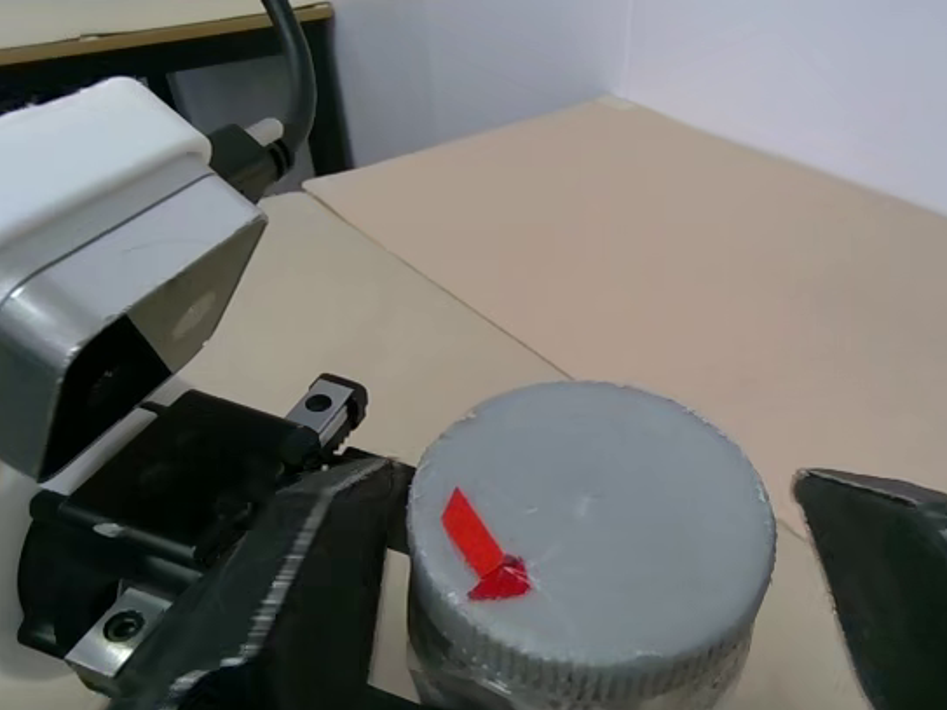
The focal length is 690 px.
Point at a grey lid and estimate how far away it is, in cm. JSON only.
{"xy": [607, 557], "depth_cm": 8.4}
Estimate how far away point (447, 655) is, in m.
0.086
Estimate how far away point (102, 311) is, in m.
0.087
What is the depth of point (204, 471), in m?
0.130
